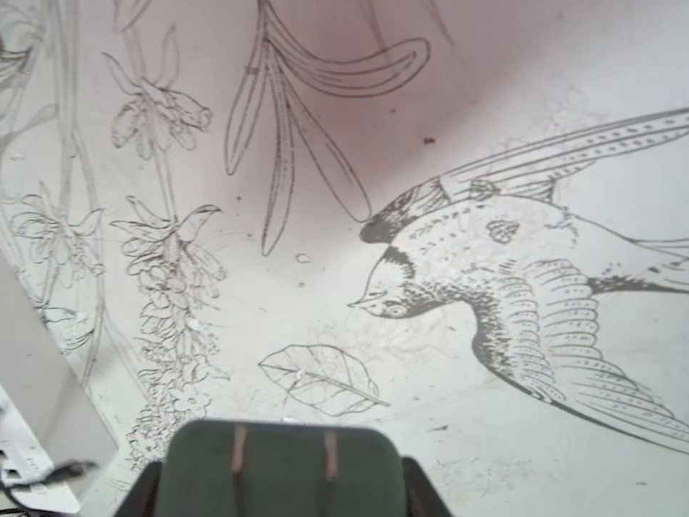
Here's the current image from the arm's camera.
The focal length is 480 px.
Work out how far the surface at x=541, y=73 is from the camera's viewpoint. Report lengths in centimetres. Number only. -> 12.2
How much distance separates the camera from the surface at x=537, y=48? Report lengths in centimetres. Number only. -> 11.9
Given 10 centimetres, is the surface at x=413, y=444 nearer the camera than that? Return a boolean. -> False
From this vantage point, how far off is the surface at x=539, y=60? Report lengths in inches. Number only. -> 4.7
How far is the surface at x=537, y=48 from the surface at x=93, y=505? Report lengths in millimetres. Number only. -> 322
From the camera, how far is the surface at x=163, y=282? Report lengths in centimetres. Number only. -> 18.5
